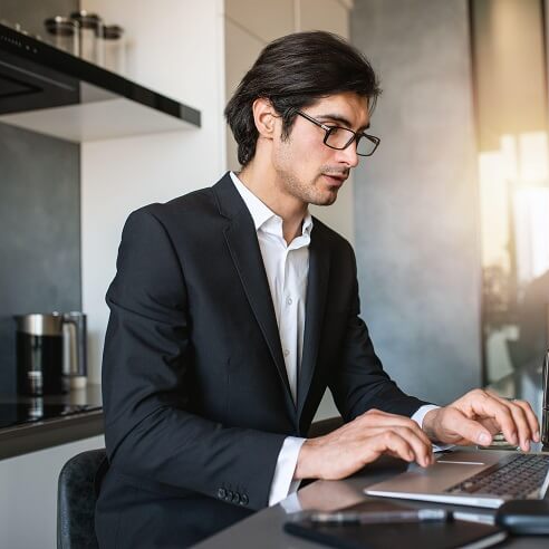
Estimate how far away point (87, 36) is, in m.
2.467
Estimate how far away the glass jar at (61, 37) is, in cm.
240.8
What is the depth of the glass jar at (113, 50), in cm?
260.9
